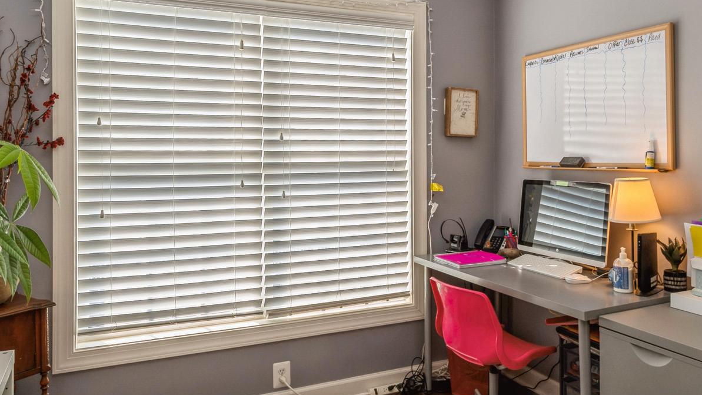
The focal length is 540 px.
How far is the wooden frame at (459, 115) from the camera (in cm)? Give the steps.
Edges: (461, 88), (461, 137)
Actual size ≈ 29.2 cm
Size in the image = 137 − 88 = 49 px
Distance = focal length × actual size ÷ size in the image = 540 × 29.2 ÷ 49 = 321.8 cm
